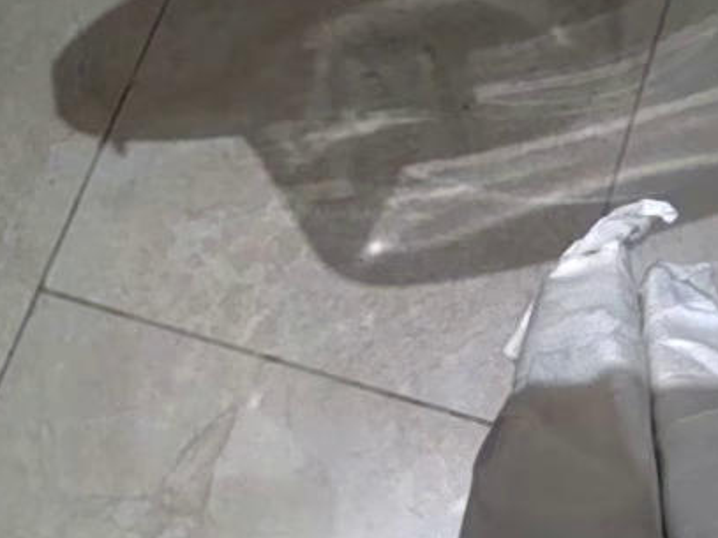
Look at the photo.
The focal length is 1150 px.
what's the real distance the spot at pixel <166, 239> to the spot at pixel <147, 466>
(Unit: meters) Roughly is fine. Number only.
0.15
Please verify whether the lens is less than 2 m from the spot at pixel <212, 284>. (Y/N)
Y.
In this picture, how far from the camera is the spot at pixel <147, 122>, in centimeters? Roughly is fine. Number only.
81
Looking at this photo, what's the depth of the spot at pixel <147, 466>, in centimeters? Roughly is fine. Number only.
73
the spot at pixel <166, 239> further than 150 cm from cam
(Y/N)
N.
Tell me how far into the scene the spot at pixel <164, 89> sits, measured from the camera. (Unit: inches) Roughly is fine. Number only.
32
